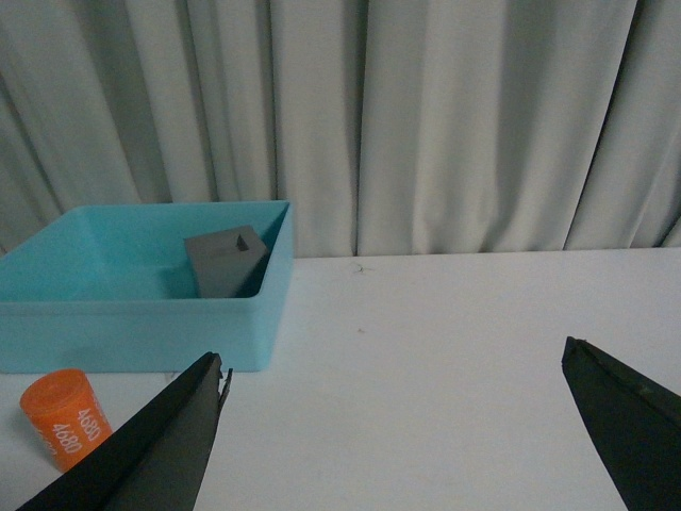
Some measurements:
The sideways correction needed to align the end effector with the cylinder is 221 millimetres left.
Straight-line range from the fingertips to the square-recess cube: 414 millimetres.
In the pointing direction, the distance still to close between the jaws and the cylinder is 143 millimetres.
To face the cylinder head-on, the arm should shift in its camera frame down.
